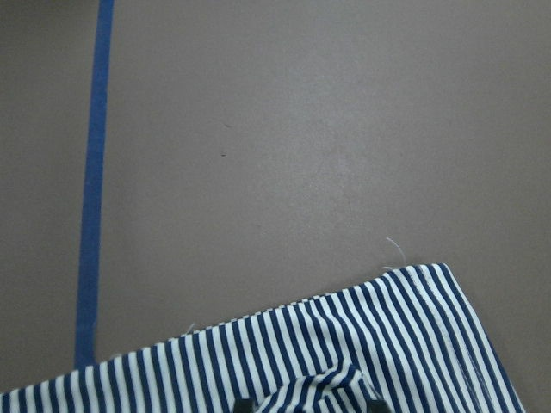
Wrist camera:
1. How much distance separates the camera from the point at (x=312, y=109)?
26.2 centimeters or so.
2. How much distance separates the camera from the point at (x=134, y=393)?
18.1 centimeters or so.
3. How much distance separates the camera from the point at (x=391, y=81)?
27.7 centimeters or so.
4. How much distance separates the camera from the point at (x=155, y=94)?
25.5 centimeters or so.
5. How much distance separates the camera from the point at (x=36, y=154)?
23.0 centimeters or so.
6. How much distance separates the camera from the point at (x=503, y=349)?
20.9 centimeters or so.
